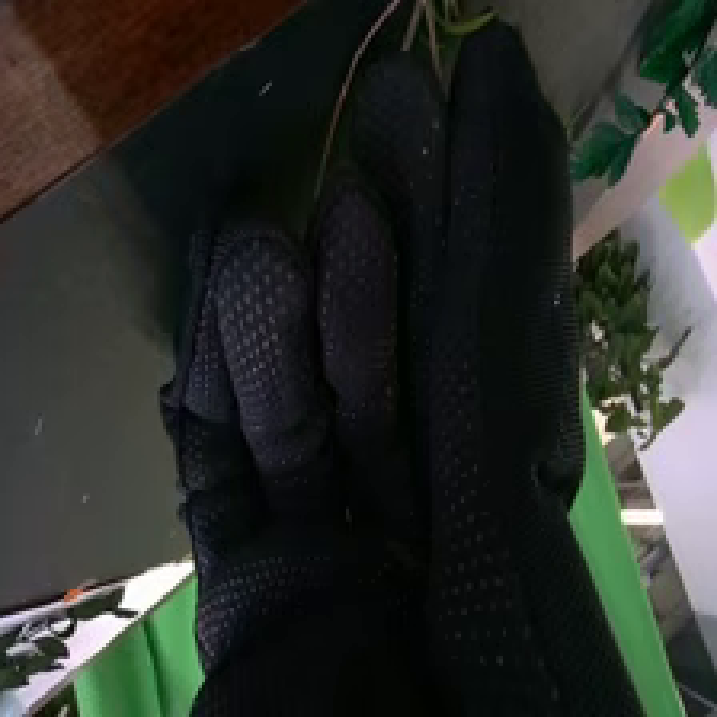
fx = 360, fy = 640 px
Give an estimate of the distance between pixel (660, 670) and pixel (161, 654).
[A] 3.78 meters
[B] 8.02 meters
[C] 17.02 meters
[D] 1.78 meters
D
Quick one: depth of pixel (161, 660)?
[A] 2.42 meters
[B] 1.37 meters
B
What distance separates pixel (632, 593) from pixel (161, 660)?
[A] 4.28 meters
[B] 6.73 meters
[C] 1.73 meters
[D] 2.72 meters
C
Depth reading at pixel (632, 593)?
[A] 0.60 meters
[B] 0.29 meters
[C] 1.25 meters
[D] 2.61 meters
C
If I'm looking through this camera, how far away is pixel (657, 676)?
[A] 2.34 meters
[B] 1.19 meters
B
Along the viewing direction, how far away is pixel (129, 648)?
[A] 0.66 meters
[B] 1.35 meters
B
